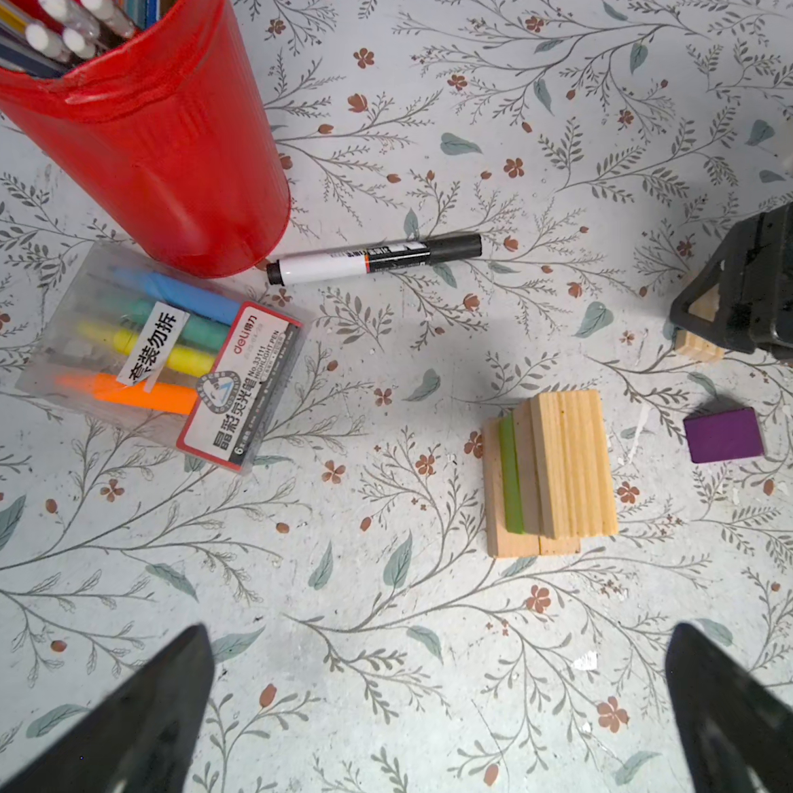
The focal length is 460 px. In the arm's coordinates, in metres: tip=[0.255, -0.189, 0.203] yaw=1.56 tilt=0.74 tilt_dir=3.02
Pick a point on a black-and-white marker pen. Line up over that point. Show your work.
Black-and-white marker pen: pixel (295, 269)
Going straight down, the gripper lands at: (401, 569)
Error right in the picture: about -0.072 m
Error up in the picture: about 0.174 m
Picture right, in the arm's axes = (cos(yaw), sin(yaw)) = (cos(1.56), sin(1.56)) = (0.011, 1.000)
Picture up, in the arm's axes = (-sin(yaw), cos(yaw)) = (-1.000, 0.011)
Move = error right * picture right + error up * picture up = -0.072 * (0.011, 1.000) + 0.174 * (-1.000, 0.011) = (-0.175, -0.070) m
Goal = tip + move = (0.255, -0.189) + (-0.175, -0.070) = (0.080, -0.259) m
Distance to move = sqrt((-0.175)^2 + (-0.070)^2) = 0.188 m
Lined up already (within 0.02 m)? 0.188 >= 0.02, so no
